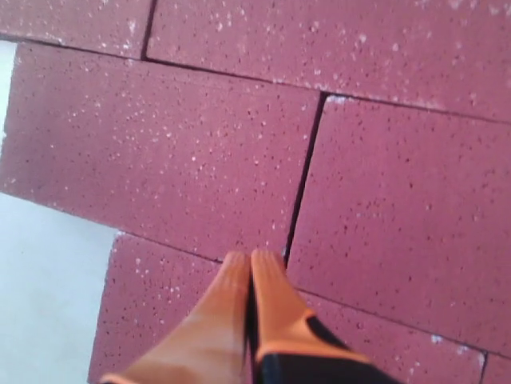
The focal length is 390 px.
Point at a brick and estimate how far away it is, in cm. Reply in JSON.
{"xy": [184, 159], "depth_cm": 26.0}
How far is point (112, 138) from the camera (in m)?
0.278
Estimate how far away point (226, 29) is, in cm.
24.9
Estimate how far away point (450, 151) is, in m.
0.208
